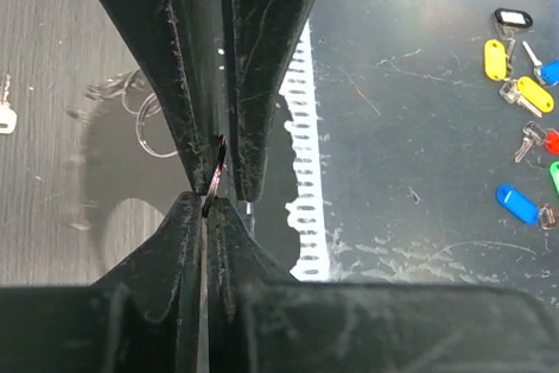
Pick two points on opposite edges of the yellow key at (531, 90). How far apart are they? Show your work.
Real size: about 4.8 cm
Edge pixels: (518, 79), (552, 107)
Apparent size = sqrt((552 - 518)^2 + (107 - 79)^2) = 44 px
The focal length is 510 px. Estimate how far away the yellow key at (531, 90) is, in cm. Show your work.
Depth = focal length * real size / apparent size = 510 * 4.8 / 44 = 55.6 cm
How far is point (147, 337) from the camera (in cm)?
4.5
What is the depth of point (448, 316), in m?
0.033
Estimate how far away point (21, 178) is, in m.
0.412
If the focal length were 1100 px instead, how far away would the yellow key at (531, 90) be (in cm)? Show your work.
Depth = focal length * real size / apparent size = 1100 * 4.8 / 44 = 120.0 cm
